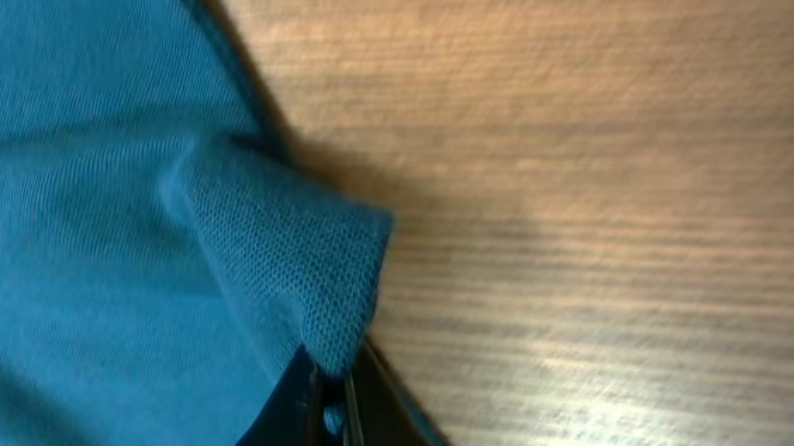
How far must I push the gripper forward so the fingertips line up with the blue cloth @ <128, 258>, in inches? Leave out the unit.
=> 1.3
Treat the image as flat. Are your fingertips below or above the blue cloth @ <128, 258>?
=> below
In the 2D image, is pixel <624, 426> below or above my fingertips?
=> below
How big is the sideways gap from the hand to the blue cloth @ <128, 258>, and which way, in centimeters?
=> 5.8 to the left
